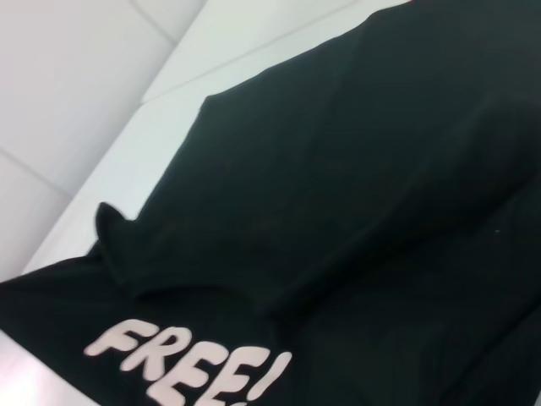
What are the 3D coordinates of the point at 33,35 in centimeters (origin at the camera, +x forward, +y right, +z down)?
(93.3, -43.6, -30.6)

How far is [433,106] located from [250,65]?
38.0 centimetres

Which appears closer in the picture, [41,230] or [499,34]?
[499,34]

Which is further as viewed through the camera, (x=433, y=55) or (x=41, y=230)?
(x=41, y=230)

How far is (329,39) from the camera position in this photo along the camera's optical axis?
0.564 metres

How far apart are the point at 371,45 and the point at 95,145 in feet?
2.272

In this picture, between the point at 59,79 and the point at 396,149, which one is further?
the point at 59,79

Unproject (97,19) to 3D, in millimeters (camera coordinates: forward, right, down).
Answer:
(1005, -345, -360)

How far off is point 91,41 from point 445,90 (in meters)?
0.822

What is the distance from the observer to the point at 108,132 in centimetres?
102.6

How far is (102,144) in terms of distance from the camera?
1.020m

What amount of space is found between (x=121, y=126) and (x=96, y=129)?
0.166ft

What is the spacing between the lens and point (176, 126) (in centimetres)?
76.5

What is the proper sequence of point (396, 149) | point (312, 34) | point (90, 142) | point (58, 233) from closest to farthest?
point (396, 149)
point (312, 34)
point (58, 233)
point (90, 142)

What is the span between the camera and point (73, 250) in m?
0.737

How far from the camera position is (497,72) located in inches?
13.69

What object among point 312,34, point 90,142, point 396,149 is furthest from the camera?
point 90,142

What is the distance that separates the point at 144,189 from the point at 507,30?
0.480 m

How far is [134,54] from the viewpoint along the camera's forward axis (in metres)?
1.057

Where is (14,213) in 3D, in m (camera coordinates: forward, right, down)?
(0.927, -0.467, 0.016)

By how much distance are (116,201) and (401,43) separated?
0.465 m

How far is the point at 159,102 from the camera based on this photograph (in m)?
0.916

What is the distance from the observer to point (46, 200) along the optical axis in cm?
96.0
